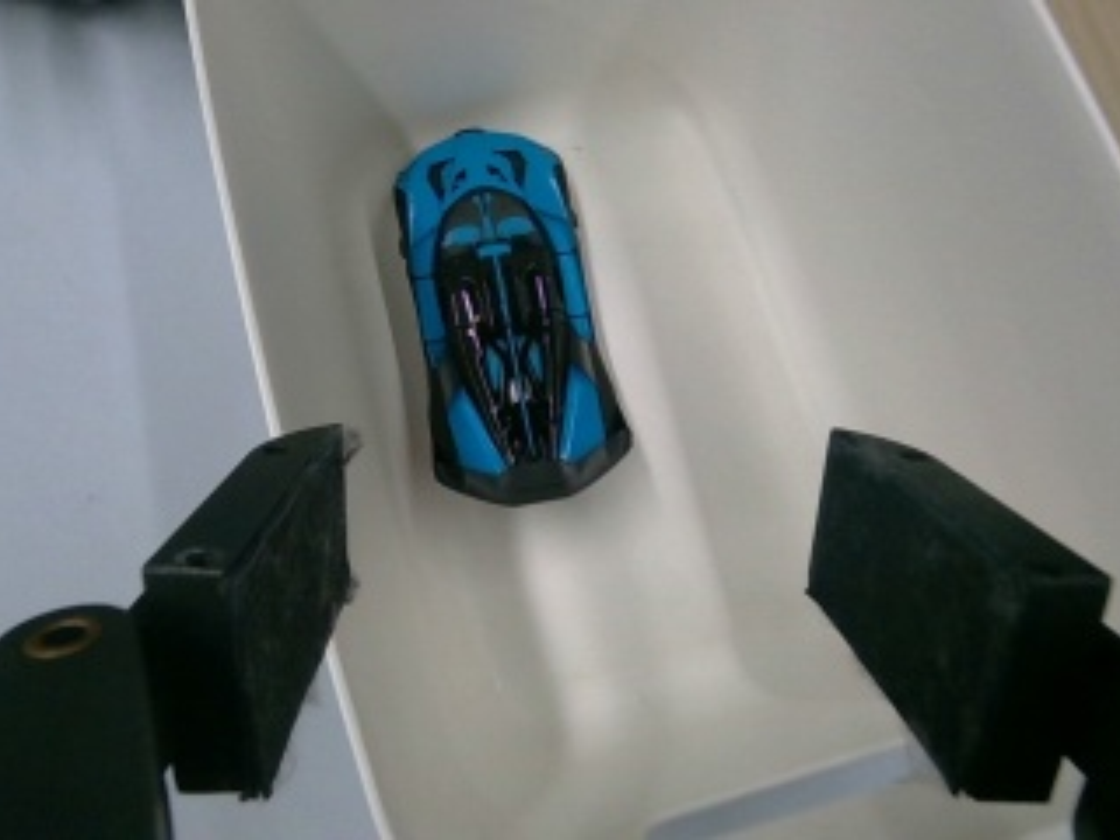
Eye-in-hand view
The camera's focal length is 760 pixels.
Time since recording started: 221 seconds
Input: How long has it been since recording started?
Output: It has been 221 seconds since recording started.
Input: From this photo, how wide is the blue toy car near 505,337 in inches? Use a full sentence.
Output: The width across the blue toy car near 505,337 works out to 2.5 inches.
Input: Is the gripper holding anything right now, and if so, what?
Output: Nothing, it's empty
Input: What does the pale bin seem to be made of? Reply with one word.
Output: Plastic
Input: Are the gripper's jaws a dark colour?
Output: Yes, they're black
